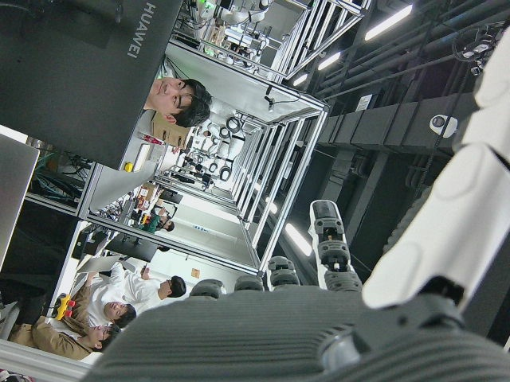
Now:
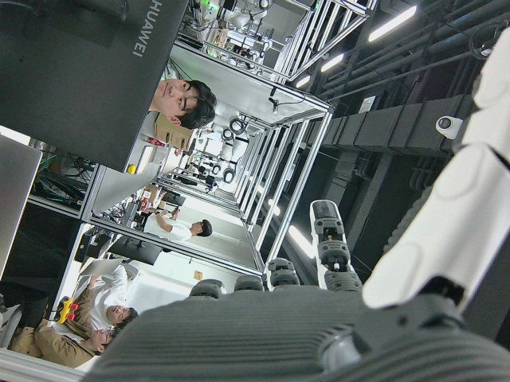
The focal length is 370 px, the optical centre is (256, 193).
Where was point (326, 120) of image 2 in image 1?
[321, 119]
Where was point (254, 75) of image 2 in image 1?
[251, 74]
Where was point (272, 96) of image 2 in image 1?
[267, 95]
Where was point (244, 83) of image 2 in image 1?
[240, 82]
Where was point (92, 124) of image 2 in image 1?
[87, 122]
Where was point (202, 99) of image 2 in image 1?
[196, 96]
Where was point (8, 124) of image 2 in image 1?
[7, 123]
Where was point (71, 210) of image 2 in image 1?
[68, 208]
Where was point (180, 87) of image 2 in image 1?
[175, 85]
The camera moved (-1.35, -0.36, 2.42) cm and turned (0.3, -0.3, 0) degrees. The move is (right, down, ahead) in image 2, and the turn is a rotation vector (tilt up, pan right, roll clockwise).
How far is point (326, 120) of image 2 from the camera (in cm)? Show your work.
In image 1: (321, 119)
Lens distortion: small
Corrected for the turn = (321, 119) rotated by (-0.3, 0.3, 0) degrees = (323, 121)
Parallax in x = 323 - 326 = -3 px, too small to triangulate
Estimated depth: about 230.1 cm
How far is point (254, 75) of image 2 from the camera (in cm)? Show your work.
In image 1: (251, 74)
Lens distortion: small
Corrected for the turn = (251, 74) rotated by (-0.3, 0.3, 0) degrees = (253, 76)
Parallax in x = 253 - 254 = -1 px, too small to triangulate
Estimated depth: about 222.8 cm
